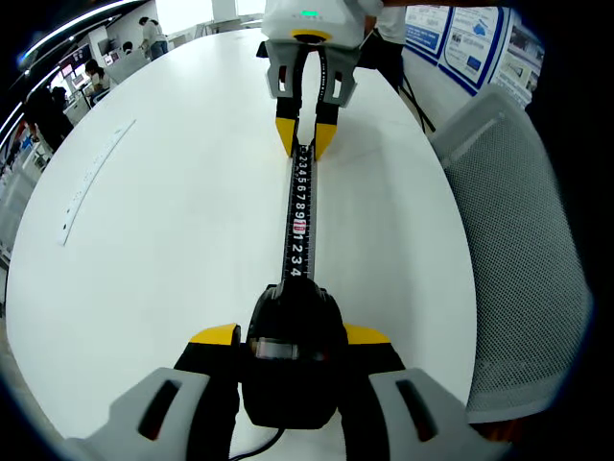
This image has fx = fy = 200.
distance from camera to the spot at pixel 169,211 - 0.181 metres
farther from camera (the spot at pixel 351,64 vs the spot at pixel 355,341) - the spot at pixel 351,64
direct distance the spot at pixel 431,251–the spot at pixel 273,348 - 0.185 metres
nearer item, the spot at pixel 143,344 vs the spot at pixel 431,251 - the spot at pixel 143,344
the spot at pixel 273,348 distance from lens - 0.069 metres
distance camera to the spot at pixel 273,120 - 0.252 metres
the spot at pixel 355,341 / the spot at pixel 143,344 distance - 0.178 metres
